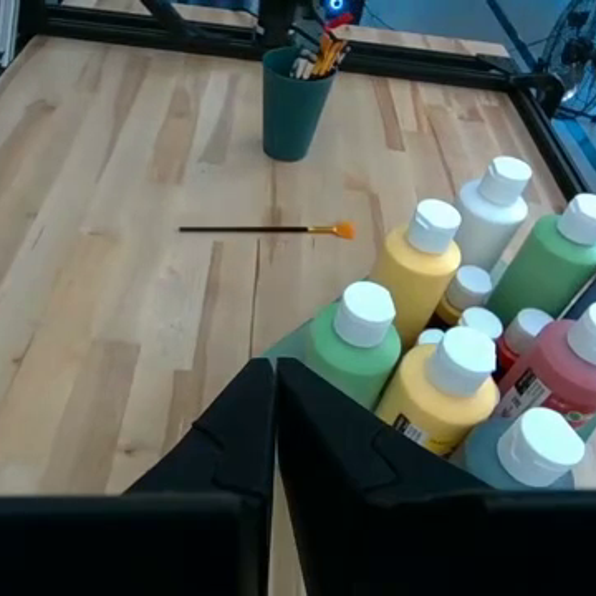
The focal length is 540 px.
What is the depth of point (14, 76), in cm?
71.0
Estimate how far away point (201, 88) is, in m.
0.731
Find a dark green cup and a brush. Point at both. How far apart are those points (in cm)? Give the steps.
Dark green cup: pixel (293, 96), depth ≈ 56.1 cm
Brush: pixel (341, 230), depth ≈ 55.6 cm
Gap across the image ≈ 14.9 cm
Depth gap = 56.1 - 55.6 = 0.5 cm
Distance = √(gap across the image² + depth gap²) = √(14.9² + 0.5²) = 14.9 cm
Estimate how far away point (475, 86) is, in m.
0.808
